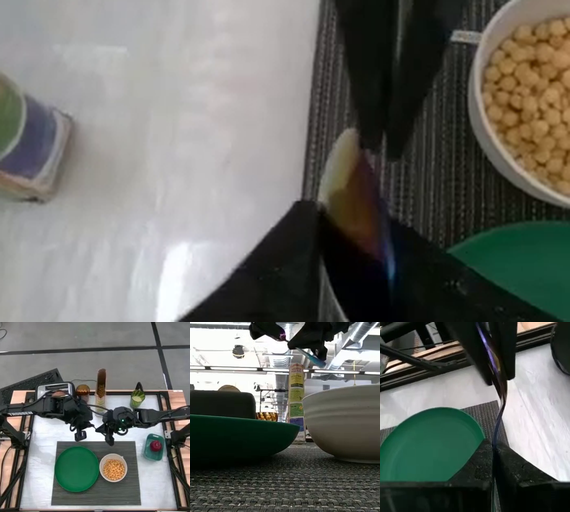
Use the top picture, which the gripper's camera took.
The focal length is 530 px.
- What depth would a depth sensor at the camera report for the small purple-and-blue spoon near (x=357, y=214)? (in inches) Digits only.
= 3.7
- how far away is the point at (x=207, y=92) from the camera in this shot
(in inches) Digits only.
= 15.1
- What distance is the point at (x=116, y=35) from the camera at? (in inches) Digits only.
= 15.5
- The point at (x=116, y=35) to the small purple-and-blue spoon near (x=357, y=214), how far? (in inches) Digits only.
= 13.7
